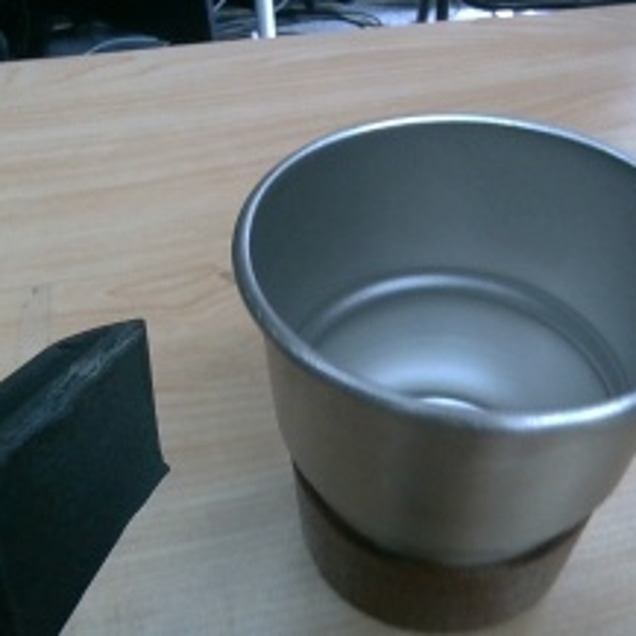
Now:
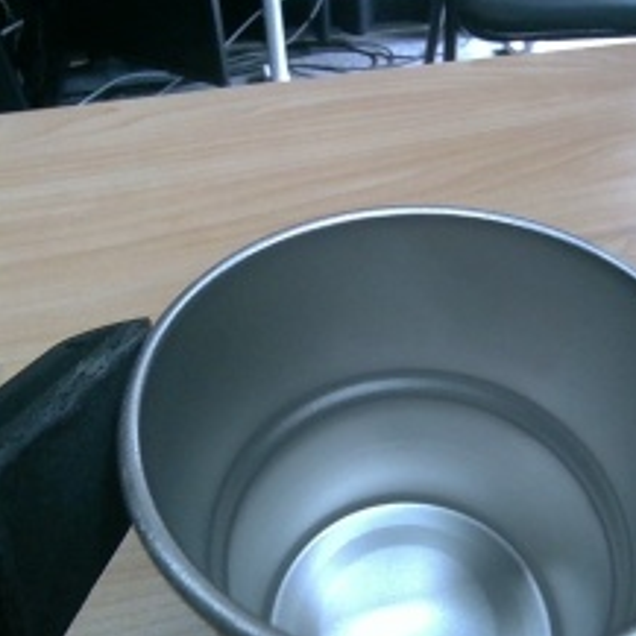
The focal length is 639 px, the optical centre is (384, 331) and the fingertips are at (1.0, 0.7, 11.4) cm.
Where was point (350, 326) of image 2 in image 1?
[393, 222]
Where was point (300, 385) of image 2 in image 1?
[345, 277]
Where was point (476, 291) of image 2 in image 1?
[502, 192]
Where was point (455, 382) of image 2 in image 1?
[476, 279]
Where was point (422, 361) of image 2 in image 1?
[449, 259]
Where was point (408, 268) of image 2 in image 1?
[445, 170]
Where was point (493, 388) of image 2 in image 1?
[510, 283]
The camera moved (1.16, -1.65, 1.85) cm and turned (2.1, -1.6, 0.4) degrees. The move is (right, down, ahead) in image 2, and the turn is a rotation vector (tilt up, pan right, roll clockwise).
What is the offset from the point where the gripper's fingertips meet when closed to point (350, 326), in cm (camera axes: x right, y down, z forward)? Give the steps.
Match in image 1: (393, 222)
Lens distortion: small
Without the rotation = (393, 222) rotated by (-2.1, 1.6, -0.4) degrees = (410, 246)
Disparity in y = 246 − 326 = -80 px
Pixels from centre = 246 − 331 = -85 px
Depth = (focal length × move down − pixels from centre × move ahead) ÷ disparity = (639 × (-1.65) − (-85) × 1.85) ÷ (-80) = (-1054.35 − (-157.25)) ÷ (-80) = -897.1 ÷ (-80) = 11.2 cm
Right of the camera = (x − centre x) × depth ÷ focal length = (350 − 384) × 11.2 ÷ 639 = -0.6 cm
Down from the camera = (y − centre y) × depth ÷ focal length = (326 − 331) × 11.2 ÷ 639 = -0.1 cm
Offset = (right, down, depth) − fingertips = (-0.6, -0.1, 11.2) − (1.0, 0.7, 11.4) = (-1.6, -0.8, -0.2) cm
Would the fingertips close on that exact spot? yes
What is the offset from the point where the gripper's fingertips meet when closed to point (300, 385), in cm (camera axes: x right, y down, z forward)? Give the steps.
Match in image 1: (345, 277)
Lens distortion: small
Without the rotation = (345, 277) rotated by (-2.1, 1.6, -0.4) degrees = (363, 301)
Disparity in y = 301 − 385 = -84 px
Pixels from centre = 301 − 331 = -30 px
Depth = (focal length × move down − pixels from centre × move ahead) ÷ disparity = (639 × (-1.65) − (-30) × 1.85) ÷ (-84) = (-1054.35 − (-55.5)) ÷ (-84) = -998.85 ÷ (-84) = 11.9 cm
Right of the camera = (x − centre x) × depth ÷ focal length = (300 − 384) × 11.9 ÷ 639 = -1.6 cm
Down from the camera = (y − centre y) × depth ÷ focal length = (385 − 331) × 11.9 ÷ 639 = 1.0 cm
Offset = (right, down, depth) − fingertips = (-1.6, 1.0, 11.9) − (1.0, 0.7, 11.4) = (-2.6, 0.3, 0.5) cm
Would the fingertips close on that exact spot? maybe
